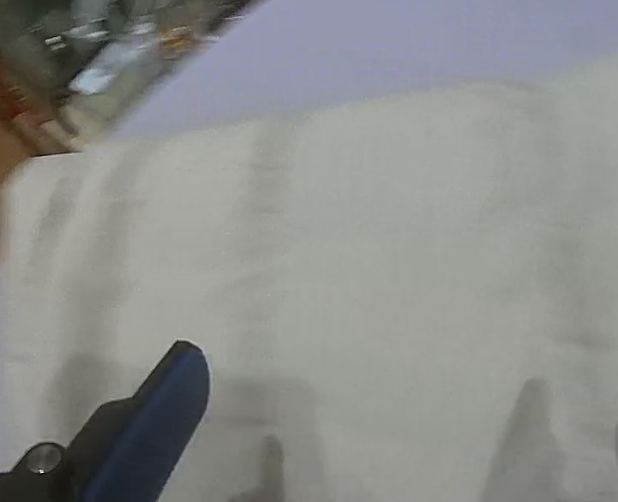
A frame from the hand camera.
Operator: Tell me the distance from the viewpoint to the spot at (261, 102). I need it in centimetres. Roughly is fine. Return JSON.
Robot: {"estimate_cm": 25}
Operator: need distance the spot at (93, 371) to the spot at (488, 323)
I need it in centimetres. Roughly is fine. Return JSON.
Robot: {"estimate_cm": 13}
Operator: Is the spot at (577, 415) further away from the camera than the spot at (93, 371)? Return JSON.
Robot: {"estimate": false}
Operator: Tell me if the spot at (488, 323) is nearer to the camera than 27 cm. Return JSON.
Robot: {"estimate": true}
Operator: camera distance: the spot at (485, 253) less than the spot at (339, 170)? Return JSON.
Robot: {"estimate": true}
